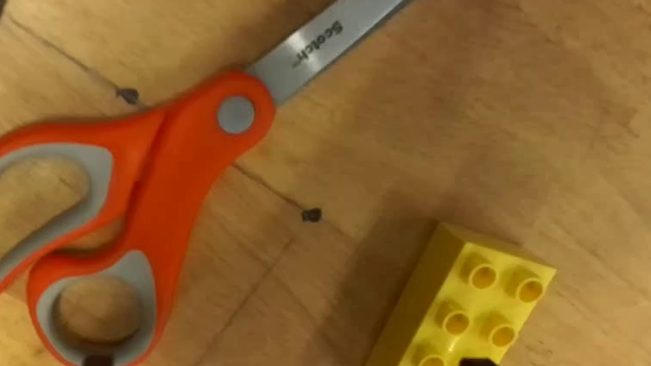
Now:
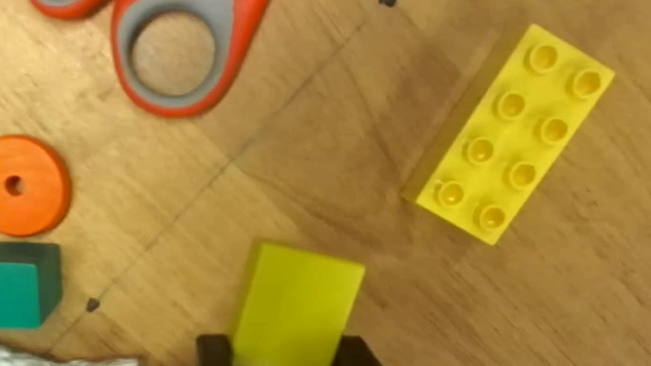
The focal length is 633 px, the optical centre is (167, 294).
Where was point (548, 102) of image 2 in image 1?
[491, 307]
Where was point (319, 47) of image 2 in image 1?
[248, 270]
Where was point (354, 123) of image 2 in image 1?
[299, 329]
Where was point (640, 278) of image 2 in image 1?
out of view
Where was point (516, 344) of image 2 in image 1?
out of view
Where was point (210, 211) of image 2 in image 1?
out of view
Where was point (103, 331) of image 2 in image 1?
out of view
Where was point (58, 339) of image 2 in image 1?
out of view
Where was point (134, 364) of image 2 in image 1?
out of view
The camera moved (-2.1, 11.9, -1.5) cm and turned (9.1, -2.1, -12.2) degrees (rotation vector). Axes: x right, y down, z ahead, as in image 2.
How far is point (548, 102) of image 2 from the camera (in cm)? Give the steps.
In image 1: (491, 307)
Lens distortion: small
Corrected for the turn = (491, 307) rotated by (-9.1, 2.1, 12.2) degrees = (508, 484)
Shift in y = 484 - 102 = 382 px
Pixels from centre = 484 - 294 = 190 px
Depth = (focal length × move down - pixels from centre × move ahead) / shift = (633 × 11.9 - 190 × (-1.5)) / 382 = (7532.7 - (-285)) / 382 = 7817.7 / 382 = 20.5 cm
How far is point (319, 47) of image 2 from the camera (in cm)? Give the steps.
In image 1: (248, 270)
Lens distortion: small
Corrected for the turn = (248, 270) rotated by (-9.1, 2.1, 12.2) degrees = (265, 391)
Shift in y = 391 - 47 = 344 px
Pixels from centre = 391 - 294 = 97 px
Depth = (focal length × move down - pixels from centre × move ahead) / shift = (633 × 11.9 - 97 × (-1.5)) / 344 = (7532.7 - (-145.5)) / 344 = 7678.2 / 344 = 22.3 cm
